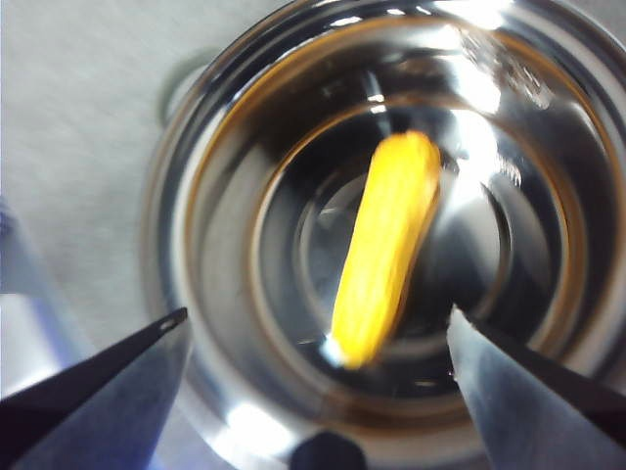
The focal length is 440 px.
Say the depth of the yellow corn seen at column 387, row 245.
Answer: 238 mm
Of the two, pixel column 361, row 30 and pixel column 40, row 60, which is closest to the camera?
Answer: Pixel column 361, row 30
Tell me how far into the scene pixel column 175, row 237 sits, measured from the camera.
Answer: 248 mm
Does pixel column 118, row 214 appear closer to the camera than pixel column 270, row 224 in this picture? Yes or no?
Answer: No
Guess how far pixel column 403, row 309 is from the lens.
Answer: 274 mm
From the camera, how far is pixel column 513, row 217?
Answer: 275 mm
